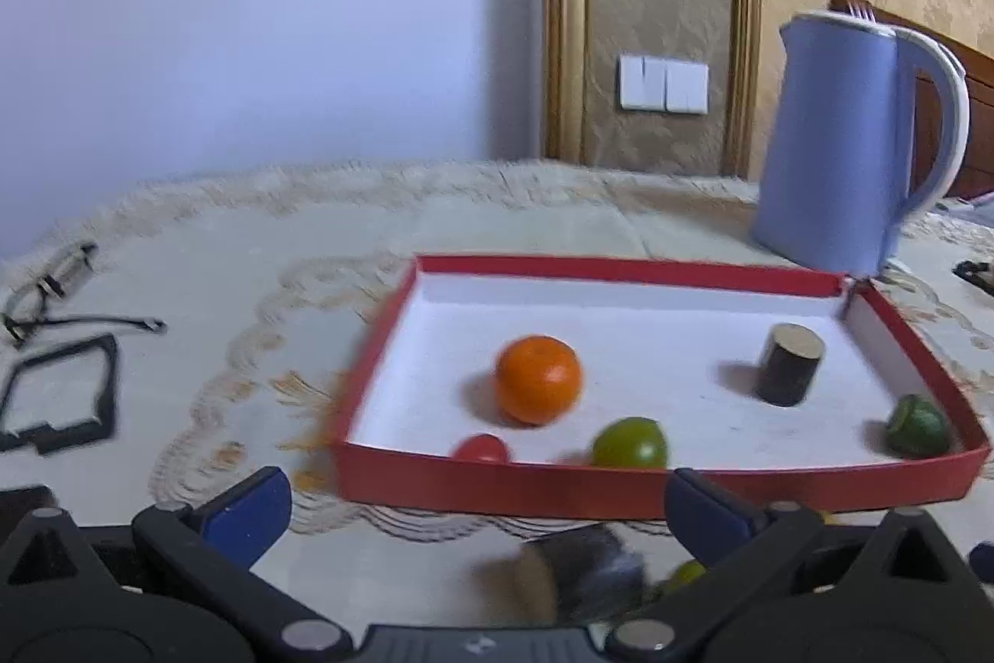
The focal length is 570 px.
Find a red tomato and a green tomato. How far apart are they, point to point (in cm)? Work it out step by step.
Red tomato: pixel (488, 448), depth ≈ 22.7 cm
Green tomato: pixel (633, 441), depth ≈ 21.8 cm
Difference in the image plane ≈ 5.7 cm
Depth difference = 22.7 - 21.8 = 0.9 cm
Total distance = √(difference in the image plane² + depth difference²) = √(5.7² + 0.9²) = 5.8 cm
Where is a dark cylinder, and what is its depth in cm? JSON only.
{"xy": [794, 351], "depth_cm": 26.7}
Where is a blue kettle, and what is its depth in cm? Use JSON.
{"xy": [837, 203], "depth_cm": 41.6}
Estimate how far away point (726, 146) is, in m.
0.962
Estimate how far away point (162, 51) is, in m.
0.809
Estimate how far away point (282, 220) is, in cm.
53.8
